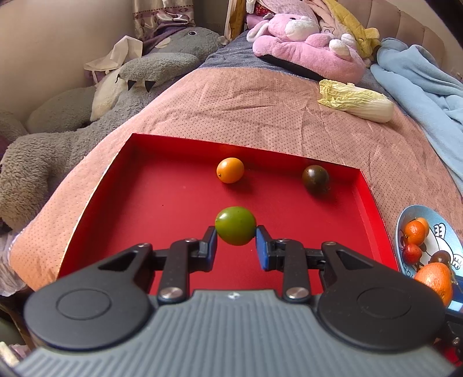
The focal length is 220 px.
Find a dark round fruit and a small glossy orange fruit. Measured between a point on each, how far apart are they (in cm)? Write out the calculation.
Dark round fruit: at (315, 179), depth: about 25.8 cm
Small glossy orange fruit: at (230, 170), depth: about 25.0 cm
Gap in the image plane: about 10.7 cm
Depth gap = 25.8 - 25.0 = 0.8 cm
Total distance = sqrt(gap in the image plane^2 + depth gap^2) = sqrt(10.7^2 + 0.8^2) = 10.7 cm
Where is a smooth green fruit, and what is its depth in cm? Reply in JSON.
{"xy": [235, 225], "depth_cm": 14.5}
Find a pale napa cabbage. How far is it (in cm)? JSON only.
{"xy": [357, 100], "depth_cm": 43.1}
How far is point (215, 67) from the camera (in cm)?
55.3
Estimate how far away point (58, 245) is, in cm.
17.4
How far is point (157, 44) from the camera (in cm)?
102.3
